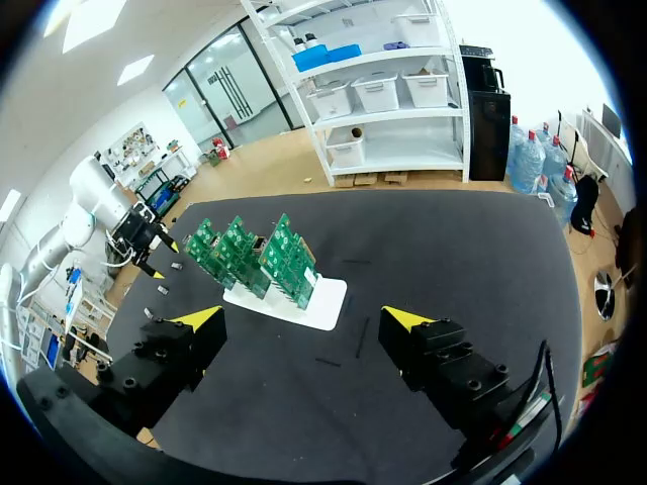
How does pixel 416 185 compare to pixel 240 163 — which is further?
pixel 240 163

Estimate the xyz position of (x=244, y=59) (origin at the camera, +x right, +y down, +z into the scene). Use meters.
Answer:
(-1.058, -2.805, 2.386)

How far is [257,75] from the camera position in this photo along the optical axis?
260.6cm

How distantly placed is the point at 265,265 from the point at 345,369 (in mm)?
164

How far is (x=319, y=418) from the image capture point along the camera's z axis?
0.616 feet

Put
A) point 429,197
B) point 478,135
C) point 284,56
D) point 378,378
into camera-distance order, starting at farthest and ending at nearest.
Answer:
point 284,56, point 478,135, point 429,197, point 378,378

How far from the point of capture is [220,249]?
24.0cm

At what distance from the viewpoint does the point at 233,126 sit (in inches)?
140.71

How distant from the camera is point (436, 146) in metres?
1.403

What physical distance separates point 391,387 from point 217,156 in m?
4.419

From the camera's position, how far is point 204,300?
0.402m

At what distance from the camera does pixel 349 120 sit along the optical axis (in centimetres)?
124.9

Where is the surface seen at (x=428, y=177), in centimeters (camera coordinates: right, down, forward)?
(90.7, -45.5, 143.6)

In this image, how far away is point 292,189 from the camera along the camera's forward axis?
2010mm

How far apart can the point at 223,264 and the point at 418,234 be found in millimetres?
290

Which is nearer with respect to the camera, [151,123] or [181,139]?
[151,123]

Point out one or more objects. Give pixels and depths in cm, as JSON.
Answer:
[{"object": "white holder", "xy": [316, 302], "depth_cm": 29.9}]

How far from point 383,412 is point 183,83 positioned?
496.2 cm
